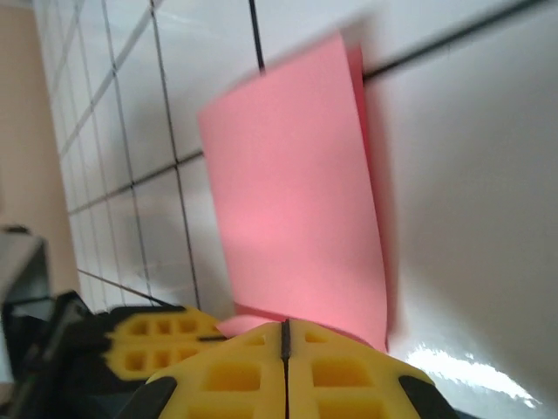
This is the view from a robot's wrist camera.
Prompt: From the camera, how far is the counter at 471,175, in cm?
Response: Depth: 8.5 cm.

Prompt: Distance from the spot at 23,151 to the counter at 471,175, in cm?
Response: Around 73.9 cm.

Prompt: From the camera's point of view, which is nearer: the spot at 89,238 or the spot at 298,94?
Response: The spot at 298,94, I think.

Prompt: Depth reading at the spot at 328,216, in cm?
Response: The depth is 12.4 cm.

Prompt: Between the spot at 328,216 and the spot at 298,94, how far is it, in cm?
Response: It's about 4.6 cm.

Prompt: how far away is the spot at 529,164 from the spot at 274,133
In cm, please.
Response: ~9.0 cm

